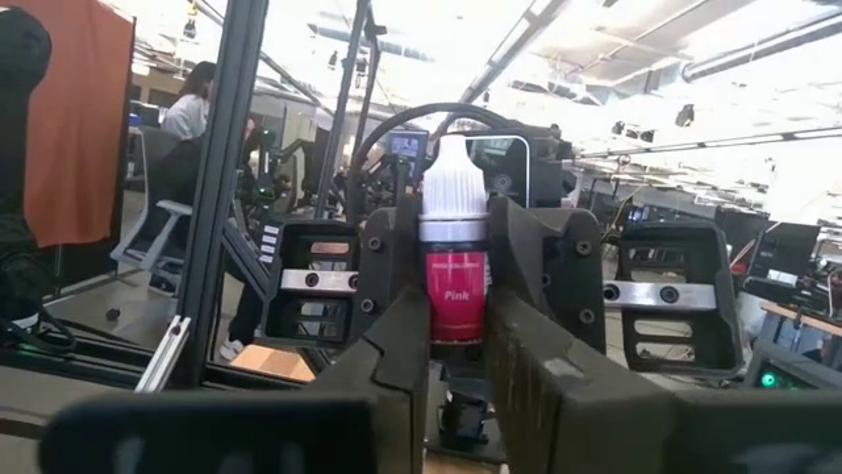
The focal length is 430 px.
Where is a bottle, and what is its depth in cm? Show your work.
Pixel: (454, 211)
Edges: (449, 136), (459, 343)
Size in the image = sqrt((459 - 449)^2 + (343 - 136)^2) = 207 px
Real size ≈ 4.9 cm
Distance = focal length * real size / size in the image = 430 * 4.9 / 207 = 10.2 cm
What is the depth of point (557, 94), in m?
4.913
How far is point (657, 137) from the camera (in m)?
4.824
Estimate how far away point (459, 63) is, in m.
4.510
